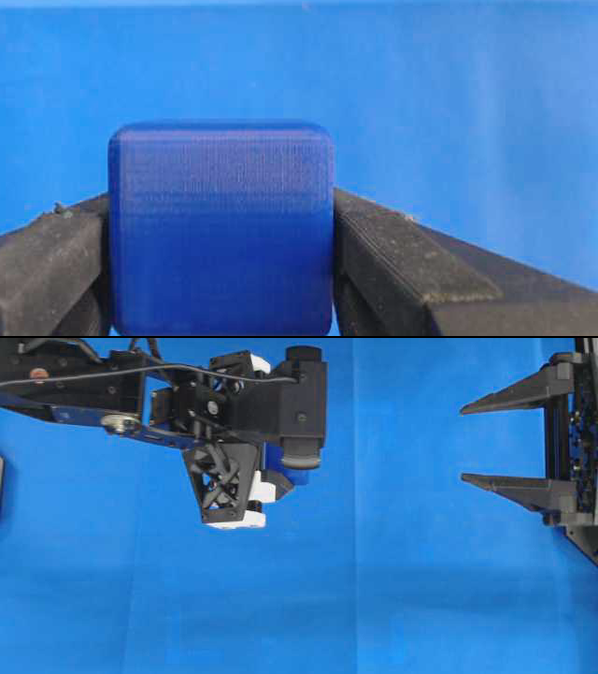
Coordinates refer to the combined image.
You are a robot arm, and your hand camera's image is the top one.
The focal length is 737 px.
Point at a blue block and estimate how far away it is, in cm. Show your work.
Location: (221, 230)
Edges: (109, 232), (333, 232)
Apparent span = 333 − 109 = 224 px
Real span ≈ 4.2 cm
Distance from the camera = focal length × real span ÷ apparent span = 737 × 4.2 ÷ 224 = 13.8 cm
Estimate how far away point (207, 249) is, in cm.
13.7
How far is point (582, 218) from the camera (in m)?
0.357
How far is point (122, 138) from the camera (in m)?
0.137
